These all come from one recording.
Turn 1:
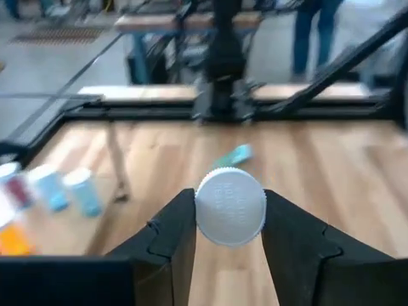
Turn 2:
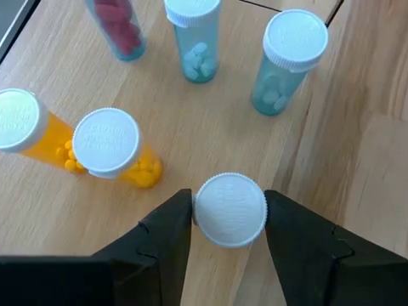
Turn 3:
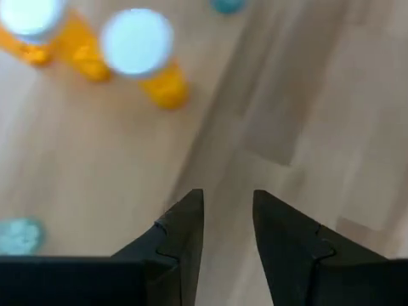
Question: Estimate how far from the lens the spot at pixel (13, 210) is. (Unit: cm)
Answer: 16.7 cm

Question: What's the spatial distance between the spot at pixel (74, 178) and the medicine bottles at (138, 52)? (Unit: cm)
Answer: 9.4 cm

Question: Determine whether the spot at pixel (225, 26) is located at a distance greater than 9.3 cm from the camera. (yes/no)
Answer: yes

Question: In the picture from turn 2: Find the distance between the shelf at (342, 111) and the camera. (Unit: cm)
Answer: 21.3 cm

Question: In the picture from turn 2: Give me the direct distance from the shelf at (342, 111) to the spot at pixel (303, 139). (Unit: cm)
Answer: 3.9 cm

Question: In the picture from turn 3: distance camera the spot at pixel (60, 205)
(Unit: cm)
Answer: 16.2 cm

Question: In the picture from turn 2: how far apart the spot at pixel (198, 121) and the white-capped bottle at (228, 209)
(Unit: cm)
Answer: 8.4 cm

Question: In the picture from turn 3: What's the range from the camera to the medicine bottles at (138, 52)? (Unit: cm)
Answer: 10.5 cm

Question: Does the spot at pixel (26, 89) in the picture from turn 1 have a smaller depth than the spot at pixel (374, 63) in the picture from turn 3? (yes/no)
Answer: no

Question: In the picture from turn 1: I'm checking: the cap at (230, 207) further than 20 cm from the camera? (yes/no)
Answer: no

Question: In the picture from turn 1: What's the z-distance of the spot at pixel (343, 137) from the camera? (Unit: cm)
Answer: 53.9 cm

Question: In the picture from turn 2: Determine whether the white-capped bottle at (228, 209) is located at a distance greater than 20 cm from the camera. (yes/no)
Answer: no

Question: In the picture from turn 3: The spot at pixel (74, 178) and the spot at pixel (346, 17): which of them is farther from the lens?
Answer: the spot at pixel (346, 17)

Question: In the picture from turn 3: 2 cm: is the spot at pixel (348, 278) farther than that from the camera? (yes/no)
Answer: yes

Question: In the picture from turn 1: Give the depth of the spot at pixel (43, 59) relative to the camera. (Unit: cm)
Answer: 348.7 cm

